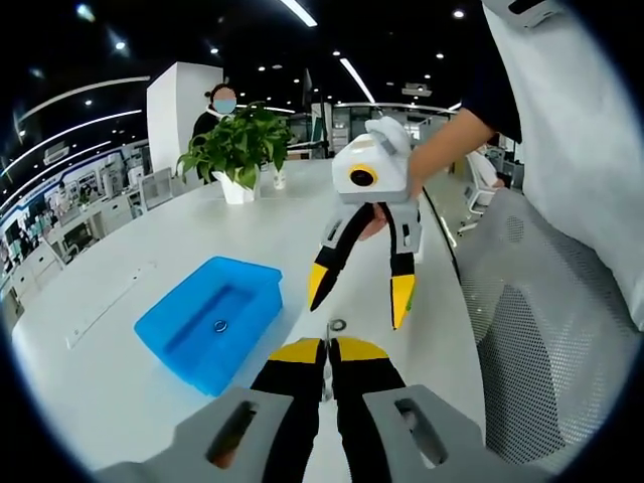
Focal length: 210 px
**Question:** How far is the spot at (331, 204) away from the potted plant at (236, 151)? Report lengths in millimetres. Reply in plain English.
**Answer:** Measured in 3D, the distance from the spot at (331, 204) to the potted plant at (236, 151) is 328 millimetres.

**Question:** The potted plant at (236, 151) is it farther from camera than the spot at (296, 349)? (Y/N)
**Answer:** Y

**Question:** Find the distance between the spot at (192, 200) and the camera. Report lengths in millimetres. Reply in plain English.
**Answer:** The camera sees the spot at (192, 200) at a depth of 830 millimetres.

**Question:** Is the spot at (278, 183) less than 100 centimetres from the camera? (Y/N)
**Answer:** Y

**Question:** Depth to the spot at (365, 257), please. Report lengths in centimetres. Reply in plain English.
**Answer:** The spot at (365, 257) is at a depth of 36.5 centimetres.

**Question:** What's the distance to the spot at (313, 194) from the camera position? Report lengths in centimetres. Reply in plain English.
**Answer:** Seen from the camera, the spot at (313, 194) lies at a depth of 72.8 centimetres.

